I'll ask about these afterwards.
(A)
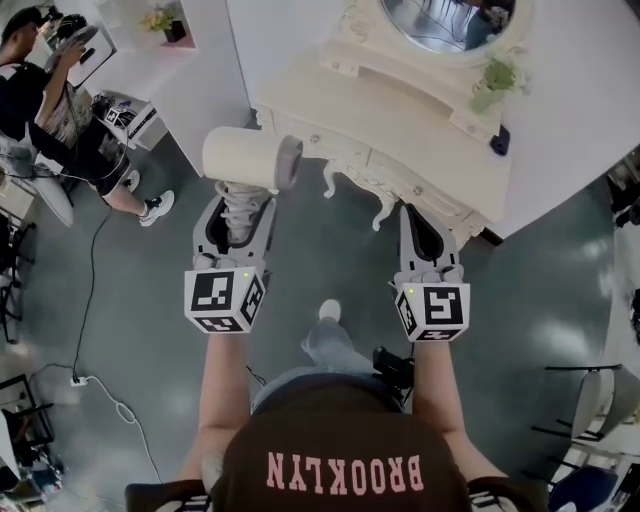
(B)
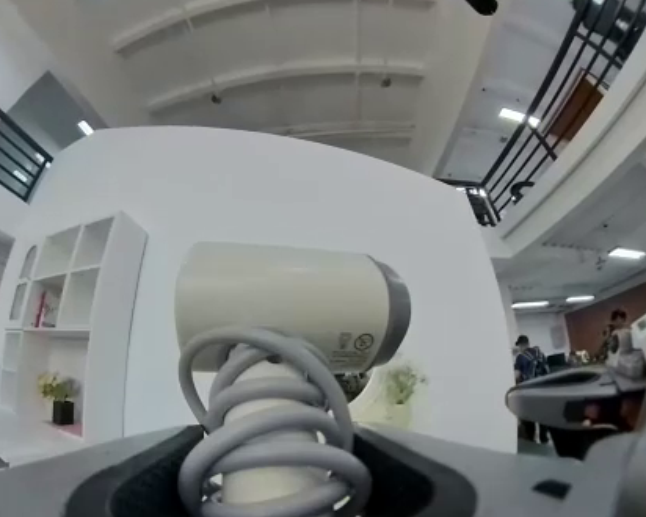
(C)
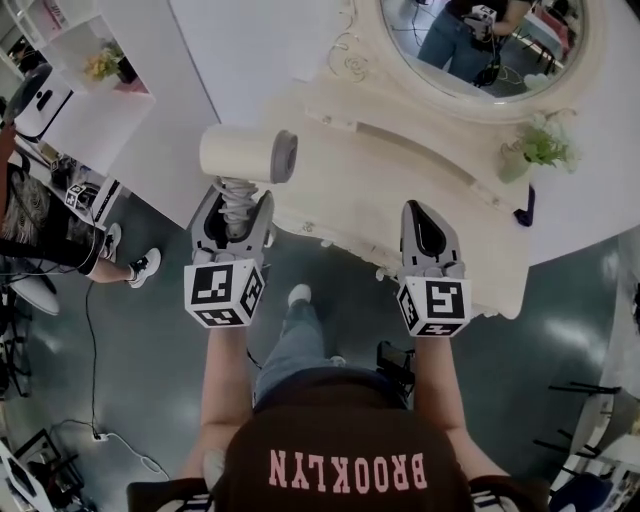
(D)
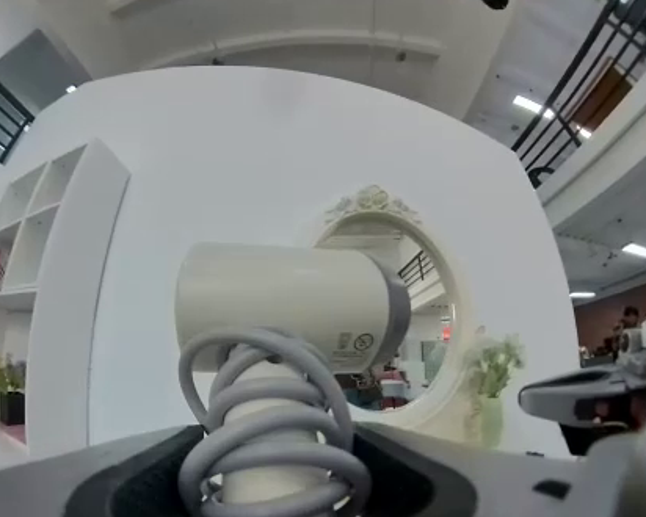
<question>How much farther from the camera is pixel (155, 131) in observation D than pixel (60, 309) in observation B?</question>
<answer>31.8 cm</answer>
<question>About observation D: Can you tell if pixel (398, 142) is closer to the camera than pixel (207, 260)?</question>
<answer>no</answer>
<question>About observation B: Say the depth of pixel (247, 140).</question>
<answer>157.9 cm</answer>
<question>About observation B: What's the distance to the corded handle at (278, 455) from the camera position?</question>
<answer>6.1 cm</answer>
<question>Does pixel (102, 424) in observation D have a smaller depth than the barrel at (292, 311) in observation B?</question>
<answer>no</answer>
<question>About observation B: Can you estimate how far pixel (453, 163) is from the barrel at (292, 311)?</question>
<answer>676.2 cm</answer>
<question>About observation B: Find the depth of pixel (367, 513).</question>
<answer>6.8 cm</answer>
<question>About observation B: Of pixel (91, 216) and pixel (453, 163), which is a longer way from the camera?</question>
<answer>pixel (453, 163)</answer>
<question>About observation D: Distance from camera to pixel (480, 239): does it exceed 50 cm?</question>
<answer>yes</answer>
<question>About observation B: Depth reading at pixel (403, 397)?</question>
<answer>74.1 cm</answer>
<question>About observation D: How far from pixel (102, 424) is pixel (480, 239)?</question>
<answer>145.8 cm</answer>
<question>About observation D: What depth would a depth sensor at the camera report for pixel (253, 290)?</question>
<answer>10.6 cm</answer>
